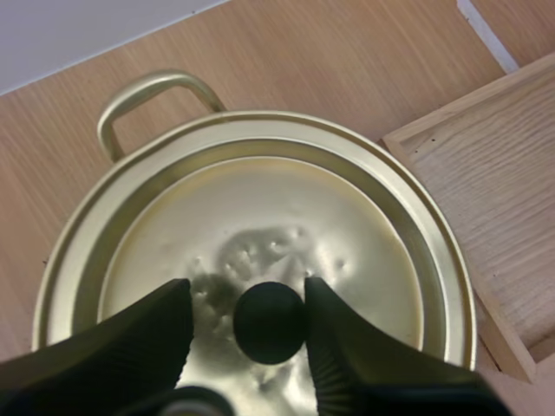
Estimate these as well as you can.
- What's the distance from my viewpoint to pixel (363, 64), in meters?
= 0.243
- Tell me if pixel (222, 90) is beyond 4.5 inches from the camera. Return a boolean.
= True
